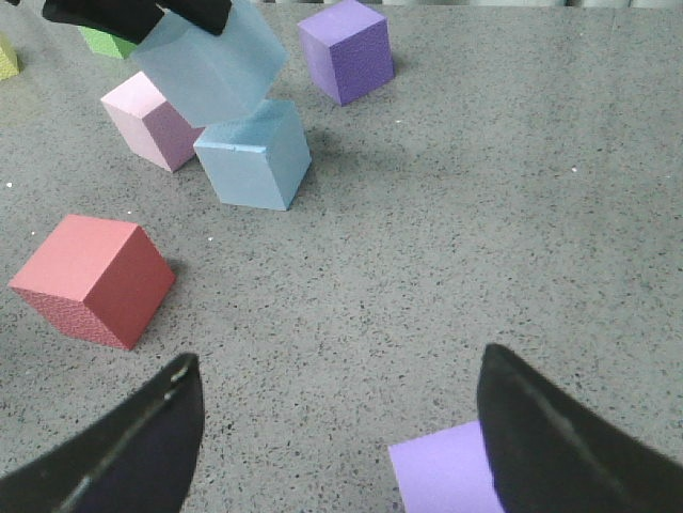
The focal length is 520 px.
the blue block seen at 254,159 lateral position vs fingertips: 6.5 centimeters to the left
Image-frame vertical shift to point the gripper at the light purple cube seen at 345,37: up
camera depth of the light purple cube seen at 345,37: 44.8 centimeters
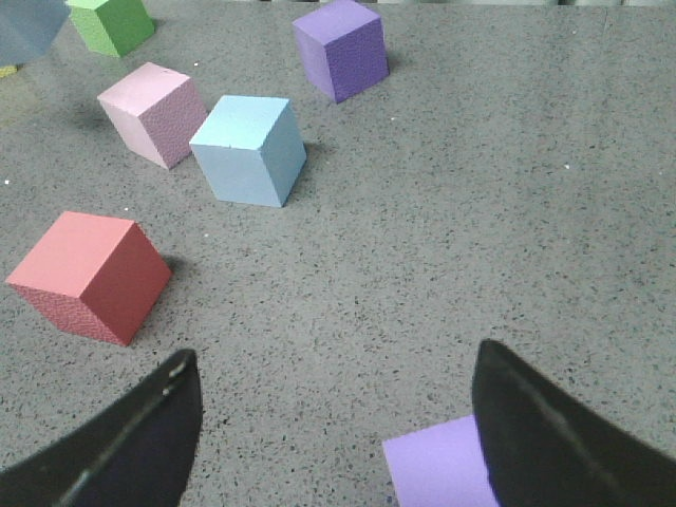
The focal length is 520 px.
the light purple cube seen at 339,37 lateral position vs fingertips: 0.2 centimeters to the left
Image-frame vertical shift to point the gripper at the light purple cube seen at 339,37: up
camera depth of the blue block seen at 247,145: 37.0 centimeters
